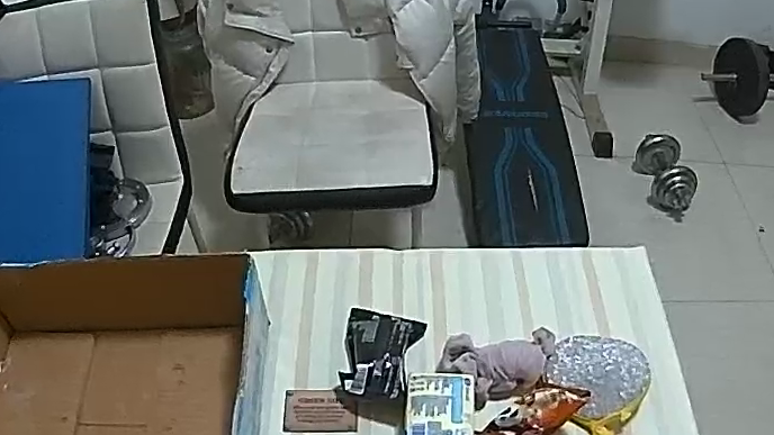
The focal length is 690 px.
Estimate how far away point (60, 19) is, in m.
1.078
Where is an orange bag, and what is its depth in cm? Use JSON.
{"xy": [529, 415], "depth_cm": 61.0}
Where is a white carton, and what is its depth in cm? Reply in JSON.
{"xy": [441, 426], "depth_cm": 61.0}
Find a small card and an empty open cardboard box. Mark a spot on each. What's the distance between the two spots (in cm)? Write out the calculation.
Small card: at (321, 409), depth ≈ 66.2 cm
Empty open cardboard box: at (96, 382), depth ≈ 65.4 cm
Gap across the image ≈ 24.6 cm
Depth gap = 66.2 - 65.4 = 0.8 cm
Total distance = √(gap across the image² + depth gap²) = √(24.6² + 0.8²) = 24.6 cm
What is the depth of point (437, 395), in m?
0.631
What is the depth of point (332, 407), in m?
0.665
